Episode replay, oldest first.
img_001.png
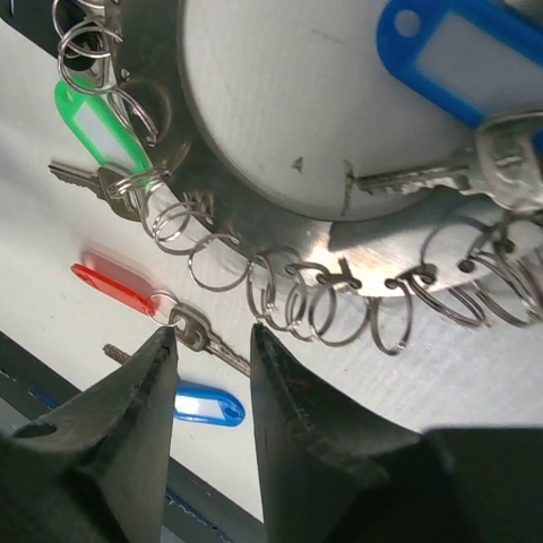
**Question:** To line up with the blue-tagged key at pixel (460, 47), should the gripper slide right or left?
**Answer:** Right.

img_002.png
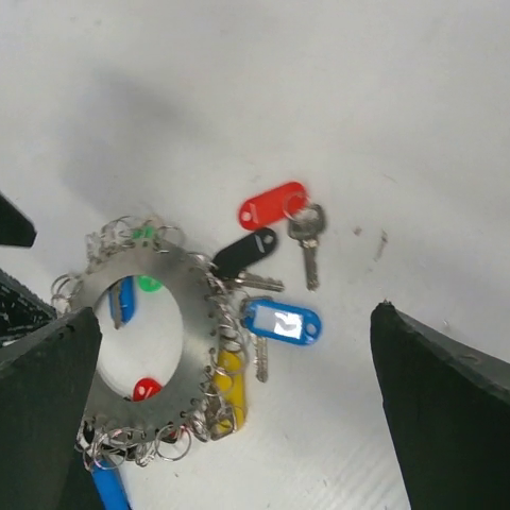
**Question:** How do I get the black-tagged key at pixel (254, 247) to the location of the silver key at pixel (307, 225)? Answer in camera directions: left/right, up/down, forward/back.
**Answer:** 32 millimetres right, 13 millimetres up and 12 millimetres back.

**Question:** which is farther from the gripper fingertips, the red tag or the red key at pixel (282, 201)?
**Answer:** The red tag.

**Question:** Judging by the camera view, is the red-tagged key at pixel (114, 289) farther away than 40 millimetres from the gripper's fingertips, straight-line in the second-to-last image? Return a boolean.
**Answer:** True

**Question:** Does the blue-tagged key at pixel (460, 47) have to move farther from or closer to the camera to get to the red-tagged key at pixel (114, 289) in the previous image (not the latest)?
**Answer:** Farther.

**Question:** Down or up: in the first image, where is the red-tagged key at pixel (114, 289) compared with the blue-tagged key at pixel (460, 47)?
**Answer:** Down.

